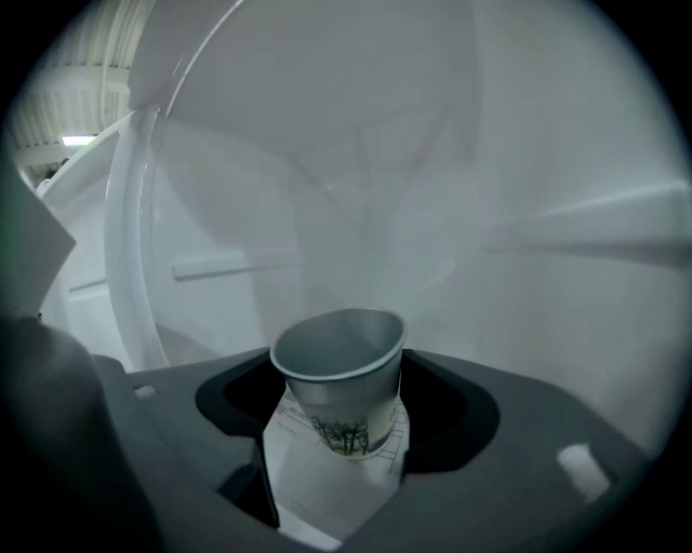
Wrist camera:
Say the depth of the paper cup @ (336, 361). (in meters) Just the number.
0.104
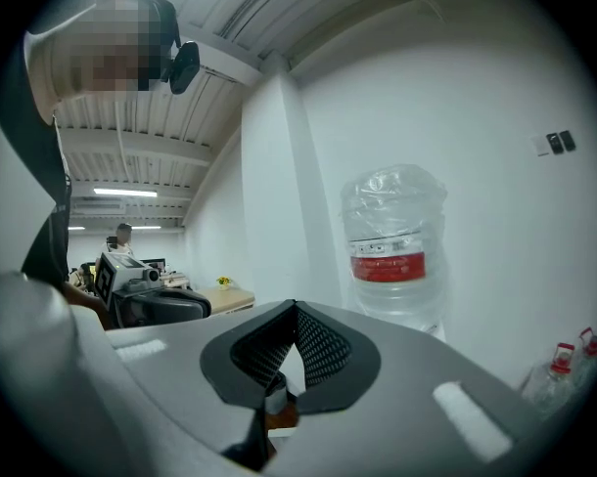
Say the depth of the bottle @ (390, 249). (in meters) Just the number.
0.291
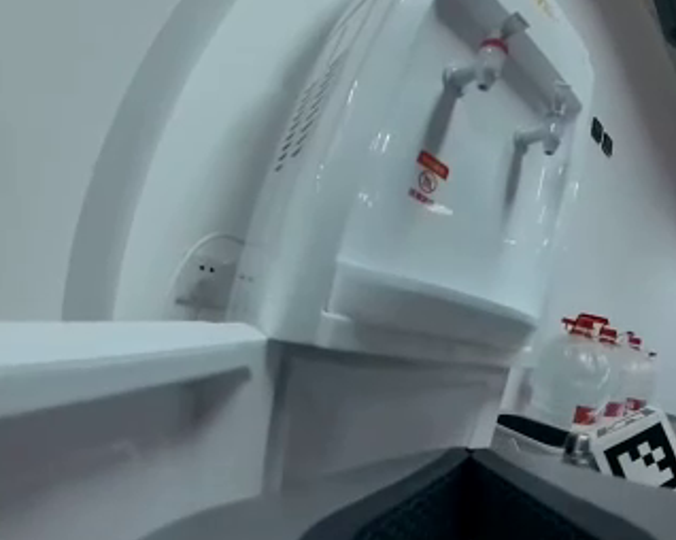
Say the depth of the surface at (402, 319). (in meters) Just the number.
0.223
